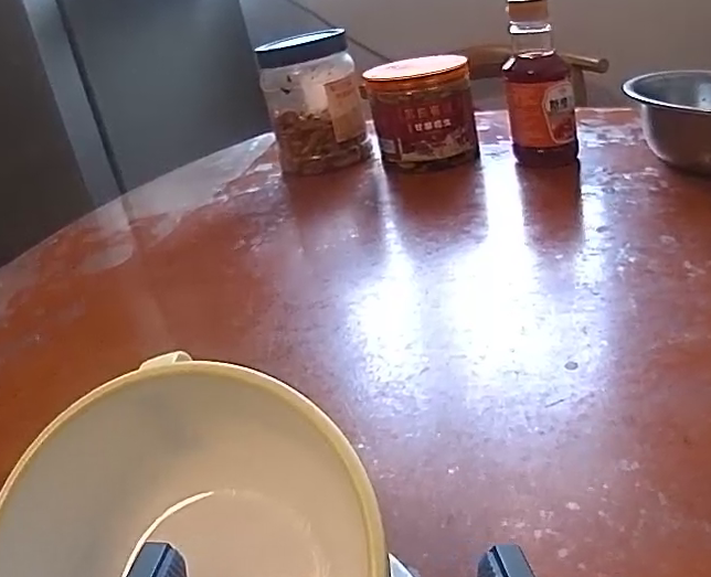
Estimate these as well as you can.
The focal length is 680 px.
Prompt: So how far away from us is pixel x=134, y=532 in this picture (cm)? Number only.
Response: 18.3

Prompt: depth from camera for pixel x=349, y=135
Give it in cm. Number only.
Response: 68.8

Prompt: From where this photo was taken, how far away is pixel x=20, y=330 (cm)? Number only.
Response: 51.8

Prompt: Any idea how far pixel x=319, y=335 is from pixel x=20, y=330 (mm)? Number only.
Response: 281

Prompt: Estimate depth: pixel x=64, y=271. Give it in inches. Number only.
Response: 24.2

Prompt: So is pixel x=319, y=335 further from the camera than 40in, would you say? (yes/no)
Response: No.

